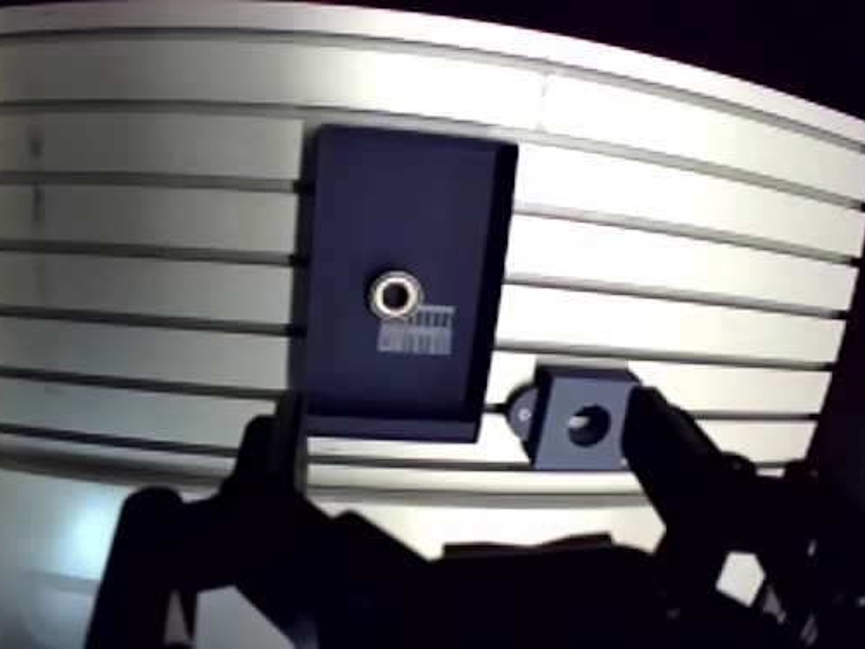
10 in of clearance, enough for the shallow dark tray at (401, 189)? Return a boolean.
true
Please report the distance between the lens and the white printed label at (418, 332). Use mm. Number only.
456
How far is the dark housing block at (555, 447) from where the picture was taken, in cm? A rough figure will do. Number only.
47
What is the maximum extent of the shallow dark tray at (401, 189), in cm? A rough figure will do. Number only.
21
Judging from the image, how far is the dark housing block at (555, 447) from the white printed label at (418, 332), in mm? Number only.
135
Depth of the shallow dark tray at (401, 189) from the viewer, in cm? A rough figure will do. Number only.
43
